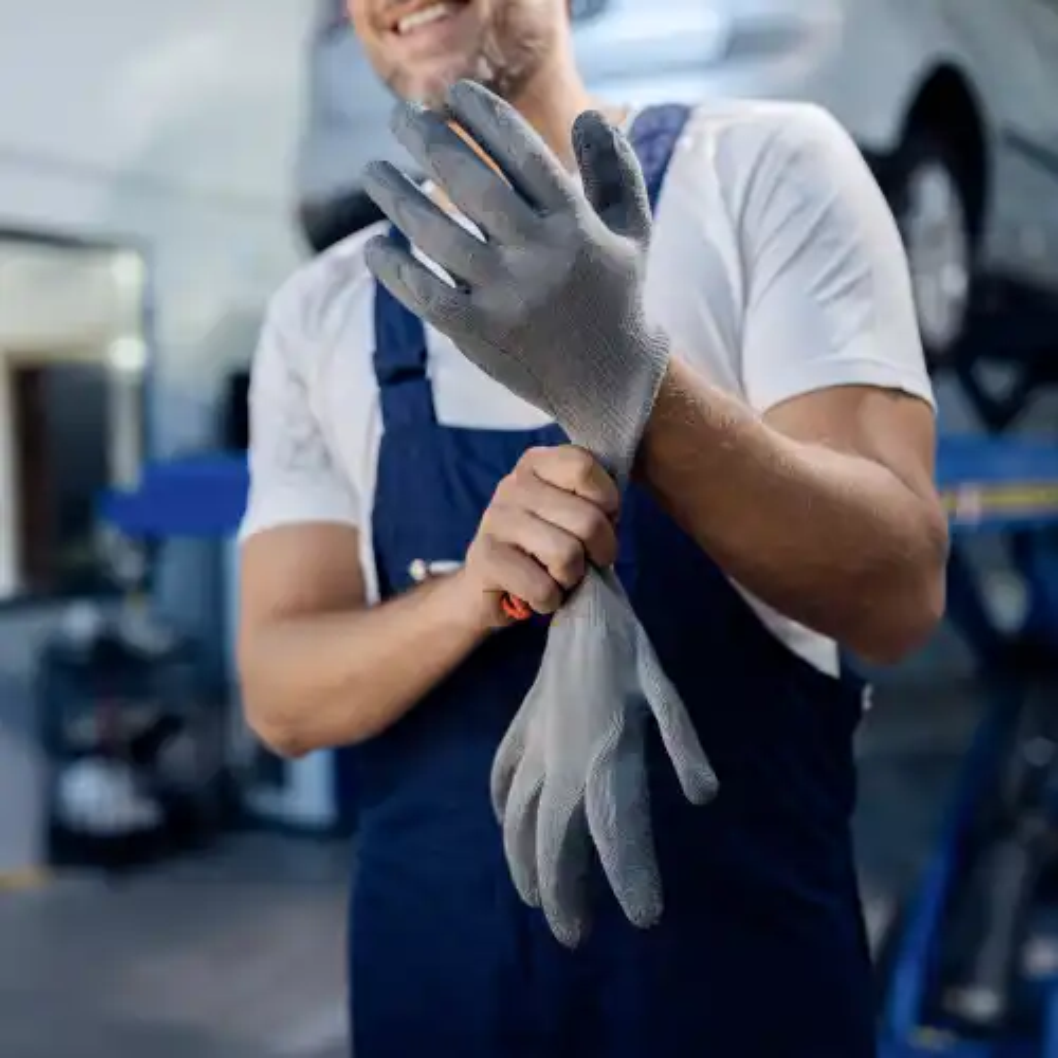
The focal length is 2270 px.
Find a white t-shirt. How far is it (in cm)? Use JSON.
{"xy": [712, 286], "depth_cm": 151.7}
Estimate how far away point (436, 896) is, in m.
1.577
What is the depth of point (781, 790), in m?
1.538
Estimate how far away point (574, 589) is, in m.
1.361
